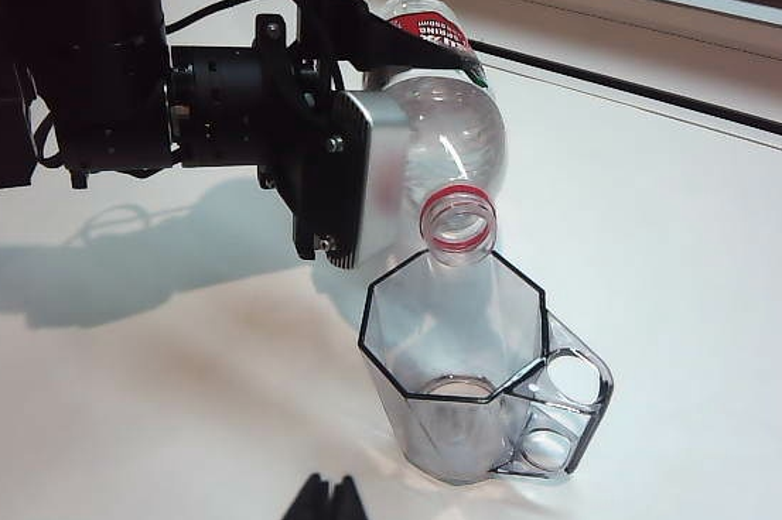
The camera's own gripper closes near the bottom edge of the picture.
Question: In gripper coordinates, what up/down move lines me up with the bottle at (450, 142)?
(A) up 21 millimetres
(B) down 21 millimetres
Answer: (B)

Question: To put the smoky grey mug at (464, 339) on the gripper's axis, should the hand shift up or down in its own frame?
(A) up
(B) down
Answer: (B)

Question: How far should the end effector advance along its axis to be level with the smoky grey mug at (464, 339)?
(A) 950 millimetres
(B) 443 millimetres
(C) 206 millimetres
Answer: (C)

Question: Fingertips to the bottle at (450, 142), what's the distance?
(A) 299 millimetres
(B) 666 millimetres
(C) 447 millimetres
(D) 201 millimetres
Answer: (D)

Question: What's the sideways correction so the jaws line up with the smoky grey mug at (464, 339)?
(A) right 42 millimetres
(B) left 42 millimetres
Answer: (A)

